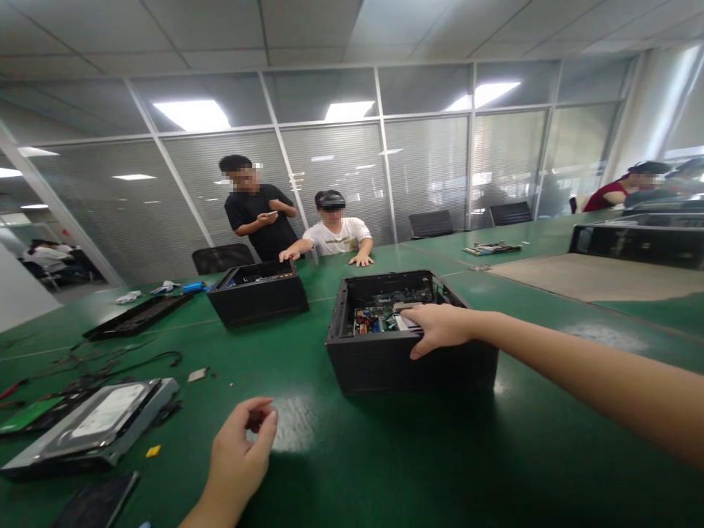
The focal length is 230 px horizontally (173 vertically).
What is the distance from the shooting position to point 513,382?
39.9cm

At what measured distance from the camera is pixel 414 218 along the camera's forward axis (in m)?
2.488

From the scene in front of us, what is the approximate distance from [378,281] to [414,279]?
0.358 ft

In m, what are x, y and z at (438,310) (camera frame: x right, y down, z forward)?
(0.129, 0.094, 0.342)

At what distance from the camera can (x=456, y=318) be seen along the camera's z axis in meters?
0.310

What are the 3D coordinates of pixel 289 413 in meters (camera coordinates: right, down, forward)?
(-0.113, 0.356, 0.391)

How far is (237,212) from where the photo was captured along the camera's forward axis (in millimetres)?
1699

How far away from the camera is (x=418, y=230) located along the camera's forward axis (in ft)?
8.073

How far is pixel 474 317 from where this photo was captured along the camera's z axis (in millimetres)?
301

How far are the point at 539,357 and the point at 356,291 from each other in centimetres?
50.6

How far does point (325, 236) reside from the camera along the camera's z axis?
5.472 feet

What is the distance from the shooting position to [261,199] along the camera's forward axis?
1734mm

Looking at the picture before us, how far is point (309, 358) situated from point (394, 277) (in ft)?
1.241

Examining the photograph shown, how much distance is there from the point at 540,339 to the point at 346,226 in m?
1.529

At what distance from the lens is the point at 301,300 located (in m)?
0.789

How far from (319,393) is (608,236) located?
1369 mm

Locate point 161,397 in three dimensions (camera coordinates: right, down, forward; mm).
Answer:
(-385, 357, 439)

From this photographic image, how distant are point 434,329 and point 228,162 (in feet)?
5.750
